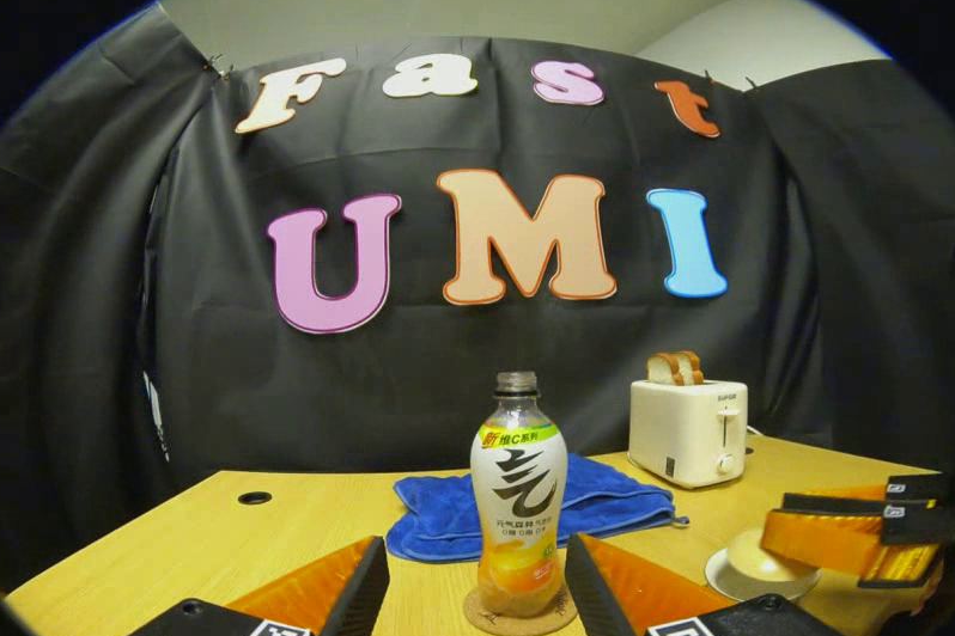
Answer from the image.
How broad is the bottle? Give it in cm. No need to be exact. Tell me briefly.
Close to 5 cm.
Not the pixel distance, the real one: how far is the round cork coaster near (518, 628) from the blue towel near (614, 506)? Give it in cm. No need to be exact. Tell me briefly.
Somewhere around 21 cm.
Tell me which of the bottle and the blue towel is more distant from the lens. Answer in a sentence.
It would be the blue towel.
